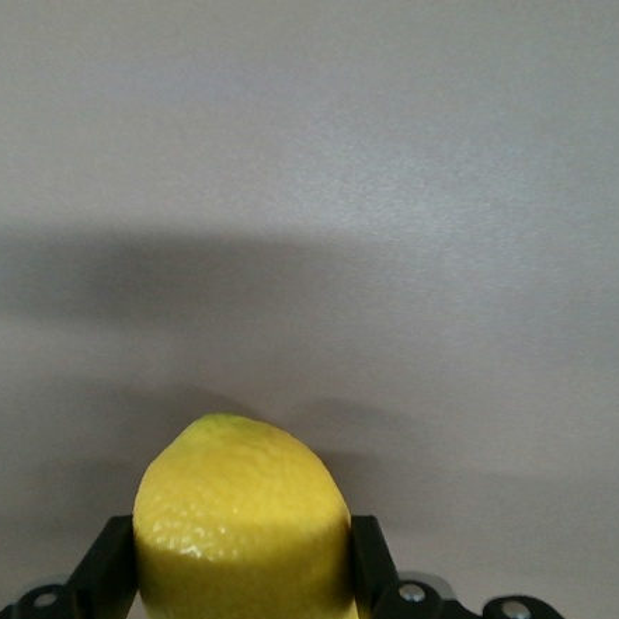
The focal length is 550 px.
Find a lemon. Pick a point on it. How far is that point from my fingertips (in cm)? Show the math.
Where the fingertips would meet: at (244, 536), depth ≈ 16.4 cm
Lemon: at (240, 513), depth ≈ 13.4 cm
Forward = object depth - fingertip depth = 13.4 - 16.4 = -3.0 cm
Right of the fingertips ≈ 0.1 cm
Down from the fingertips ≈ -1.7 cm
Straight-line distance = √(forward² + right² + down²) = √((-3.0)² + 0.1² + (-1.7)²) = 3.4 cm
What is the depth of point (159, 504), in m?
0.141
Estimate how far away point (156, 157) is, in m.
0.168
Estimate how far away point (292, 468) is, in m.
0.148
